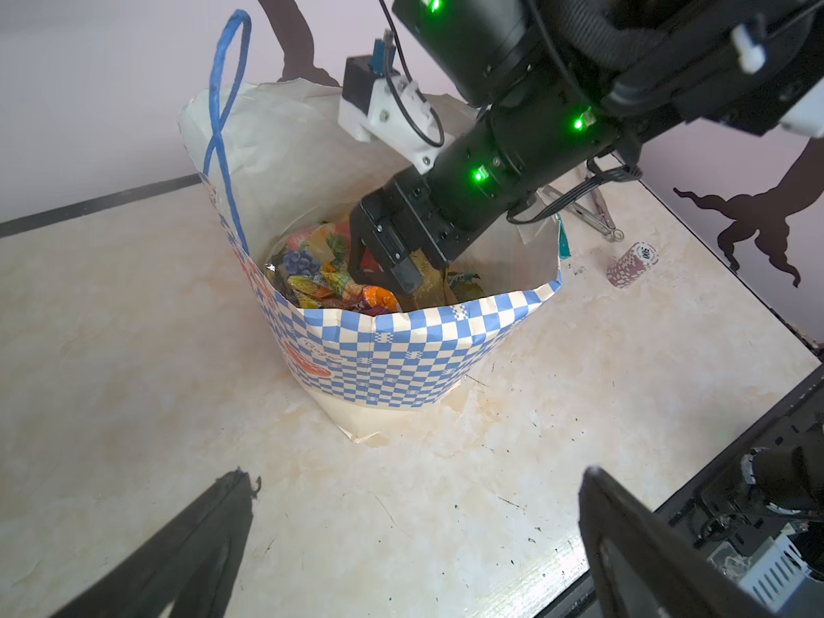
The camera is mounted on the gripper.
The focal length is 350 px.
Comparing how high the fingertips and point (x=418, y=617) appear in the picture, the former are higher.
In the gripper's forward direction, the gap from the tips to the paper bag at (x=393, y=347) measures 13.4 centimeters.
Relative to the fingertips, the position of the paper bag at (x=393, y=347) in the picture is higher.
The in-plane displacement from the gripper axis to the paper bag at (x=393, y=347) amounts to 1.1 centimeters left and 4.9 centimeters down.
